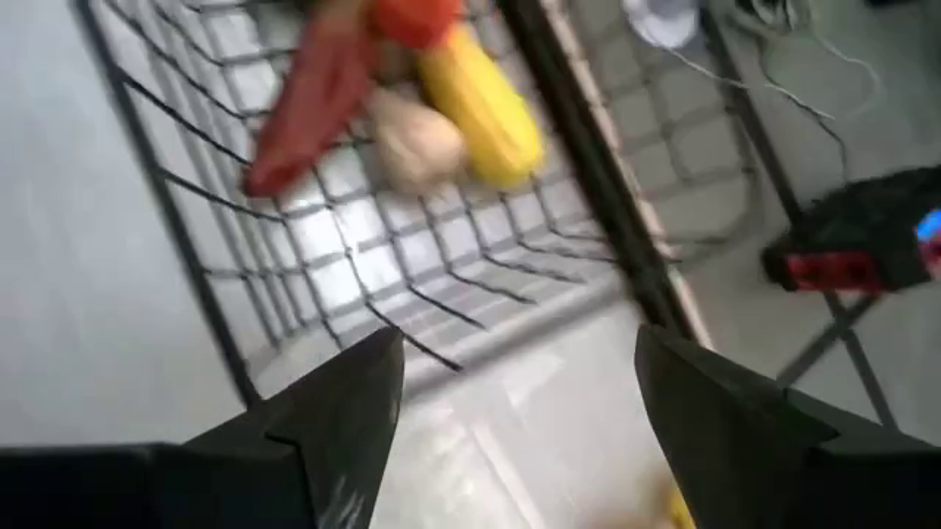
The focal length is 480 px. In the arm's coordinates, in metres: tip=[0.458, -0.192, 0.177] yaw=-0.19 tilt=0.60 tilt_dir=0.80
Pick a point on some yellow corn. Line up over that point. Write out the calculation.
Yellow corn: pixel (478, 96)
Where the gripper would land: (382, 338)
Gap right in the image ≈ 0.041 m
Gap up in the image ≈ 0.135 m
Image right, in the arm's axes = (cos(yaw), sin(yaw)) = (cos(-0.19), sin(-0.19)) = (0.982, -0.189)
Image up, in the arm's axes = (-sin(yaw), cos(yaw)) = (0.189, 0.982)
Move = gap right × image right + gap up × image up = 0.041 × (0.982, -0.189) + 0.135 × (0.189, 0.982) = (0.066, 0.125) m
Target = tip + move = (0.458, -0.192) + (0.066, 0.125) = (0.524, -0.067) m
Length of the move = √(0.066² + 0.125²) = 0.141 m
Lined up before moving (within 0.02 m)? 0.141 ≥ 0.02, so no
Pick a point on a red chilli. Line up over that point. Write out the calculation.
Red chilli: pixel (306, 108)
Where the gripper would land: (382, 338)
Gap right in the image ≈ -0.049 m
Gap up in the image ≈ 0.115 m
Image right, in the arm's axes = (cos(yaw), sin(yaw)) = (cos(-0.19), sin(-0.19)) = (0.982, -0.189)
Image up, in the arm's axes = (-sin(yaw), cos(yaw)) = (0.189, 0.982)
Move = gap right × image right + gap up × image up = -0.049 × (0.982, -0.189) + 0.115 × (0.189, 0.982) = (-0.026, 0.122) m
Target = tip + move = (0.458, -0.192) + (-0.026, 0.122) = (0.432, -0.070) m
Length of the move = √((-0.026)² + 0.122²) = 0.125 m
Lined up before moving (within 0.02 m)? 0.125 ≥ 0.02, so no
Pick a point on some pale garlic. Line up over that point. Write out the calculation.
Pale garlic: pixel (415, 138)
Where the gripper would land: (382, 338)
Gap right in the image ≈ 0.007 m
Gap up in the image ≈ 0.107 m
Image right, in the arm's axes = (cos(yaw), sin(yaw)) = (cos(-0.19), sin(-0.19)) = (0.982, -0.189)
Image up, in the arm's axes = (-sin(yaw), cos(yaw)) = (0.189, 0.982)
Move = gap right × image right + gap up × image up = 0.007 × (0.982, -0.189) + 0.107 × (0.189, 0.982) = (0.027, 0.104) m
Target = tip + move = (0.458, -0.192) + (0.027, 0.104) = (0.485, -0.088) m
Length of the move = √(0.027² + 0.104²) = 0.107 m
Lined up before moving (within 0.02 m)? 0.107 ≥ 0.02, so no
